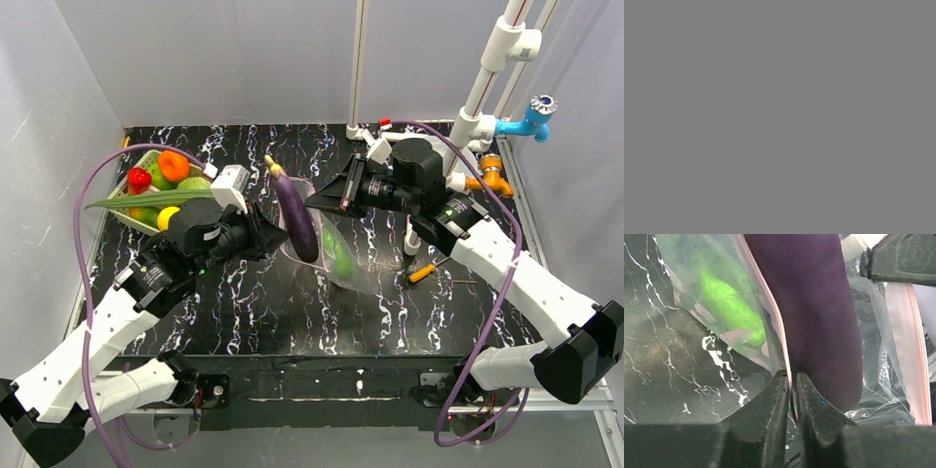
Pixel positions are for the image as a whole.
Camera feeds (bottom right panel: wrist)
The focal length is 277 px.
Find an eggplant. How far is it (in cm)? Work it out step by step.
Position in the image: (811, 283)
Opposite edges: (776, 302), (848, 284)
Size in pixels = sqrt((848 - 776)^2 + (302 - 284)^2) = 74 px
True size ≈ 3.9 cm
Depth = focal length * true size / size in pixels = 277 * 3.9 / 74 = 14.6 cm
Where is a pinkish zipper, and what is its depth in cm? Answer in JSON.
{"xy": [781, 329], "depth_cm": 14.7}
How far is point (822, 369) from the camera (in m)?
0.158
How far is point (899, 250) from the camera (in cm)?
12.7
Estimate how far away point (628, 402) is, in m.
0.342
